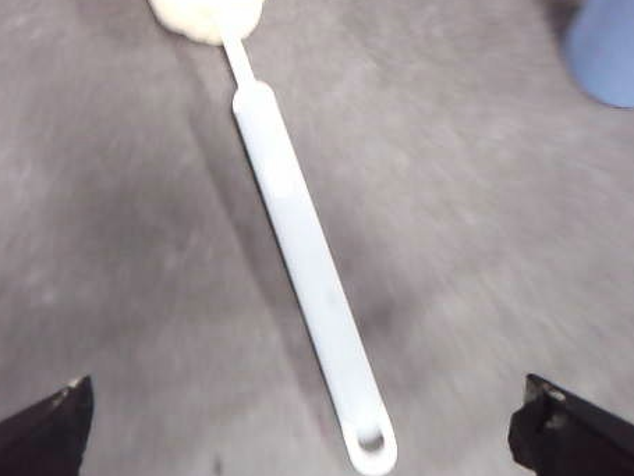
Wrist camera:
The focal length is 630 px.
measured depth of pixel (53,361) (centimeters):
24.5
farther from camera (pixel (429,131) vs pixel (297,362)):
pixel (429,131)
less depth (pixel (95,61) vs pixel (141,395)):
pixel (141,395)
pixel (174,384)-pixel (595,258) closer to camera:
pixel (174,384)
